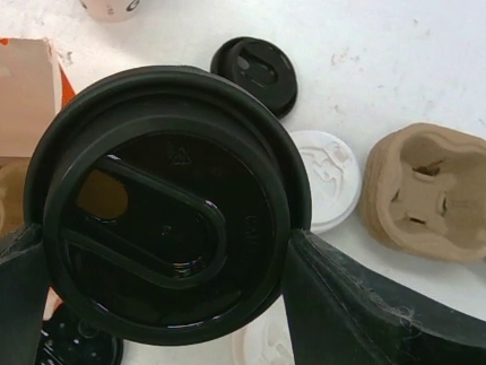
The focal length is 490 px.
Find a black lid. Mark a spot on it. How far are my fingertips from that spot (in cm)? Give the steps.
Where the fingertips would meet: pixel (163, 232), depth ~ 14.9 cm
Black lid: pixel (249, 60), depth ~ 45.1 cm
Forward = object depth - fingertip depth = 45.1 - 14.9 = 30.2 cm
Right of the fingertips ~ 7.2 cm
Down from the fingertips ~ -12.1 cm
Total distance = sqrt(forward**2 + right**2 + down**2) = sqrt(30.2**2 + 7.2**2 + (-12.1)**2) = 33.3 cm
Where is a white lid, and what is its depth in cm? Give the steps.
Location: (331, 166)
Edge pixels: (321, 131), (340, 222)
Span in pixels = sqrt((340 - 321)**2 + (222 - 131)**2) = 93 px
Actual span ~ 7.8 cm
Depth = focal length * actual span / span in pixels = 490 * 7.8 / 93 = 41.1 cm
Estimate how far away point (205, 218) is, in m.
0.13
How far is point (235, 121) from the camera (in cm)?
13.5
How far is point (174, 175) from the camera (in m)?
0.13
